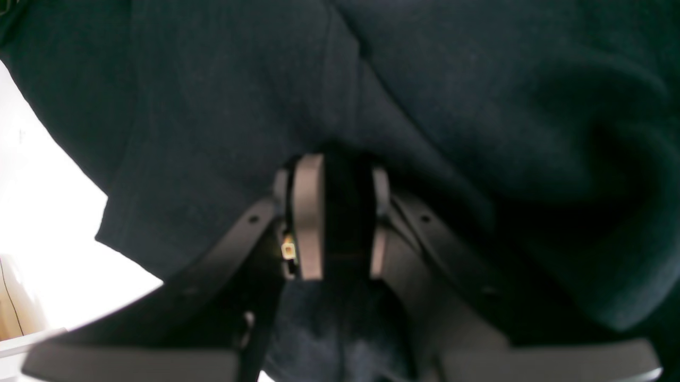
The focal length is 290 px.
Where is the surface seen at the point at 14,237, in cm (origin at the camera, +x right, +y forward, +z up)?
(-28.8, 25.1, -4.1)

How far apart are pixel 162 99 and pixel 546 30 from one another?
0.148 meters

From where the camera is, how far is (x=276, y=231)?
0.085m

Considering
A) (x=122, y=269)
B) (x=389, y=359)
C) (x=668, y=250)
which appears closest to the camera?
(x=668, y=250)

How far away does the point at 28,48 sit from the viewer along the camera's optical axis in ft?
0.491

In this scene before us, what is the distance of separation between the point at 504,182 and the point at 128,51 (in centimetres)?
16.9

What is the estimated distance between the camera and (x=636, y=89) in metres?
0.076

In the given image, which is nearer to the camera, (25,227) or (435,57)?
(435,57)

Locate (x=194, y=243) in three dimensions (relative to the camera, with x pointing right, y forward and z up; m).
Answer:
(-0.066, 0.132, -0.023)

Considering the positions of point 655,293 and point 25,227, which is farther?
point 25,227

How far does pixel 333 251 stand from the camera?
0.357ft

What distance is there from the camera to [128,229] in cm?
13.9

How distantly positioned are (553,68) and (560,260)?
55mm

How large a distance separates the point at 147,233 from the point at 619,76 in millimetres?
184

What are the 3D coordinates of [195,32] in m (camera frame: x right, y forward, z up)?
(-0.060, 0.120, 0.066)

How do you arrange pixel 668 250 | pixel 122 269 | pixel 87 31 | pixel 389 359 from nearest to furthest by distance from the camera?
pixel 668 250, pixel 389 359, pixel 87 31, pixel 122 269

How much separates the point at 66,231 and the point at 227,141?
192 millimetres

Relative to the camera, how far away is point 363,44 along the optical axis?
99 mm

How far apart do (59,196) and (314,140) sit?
0.227 metres

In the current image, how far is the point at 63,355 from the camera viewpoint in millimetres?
43

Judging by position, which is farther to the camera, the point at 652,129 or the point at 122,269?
the point at 122,269

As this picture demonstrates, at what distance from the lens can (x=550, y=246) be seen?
8.6cm

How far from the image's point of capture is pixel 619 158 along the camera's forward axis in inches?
3.09
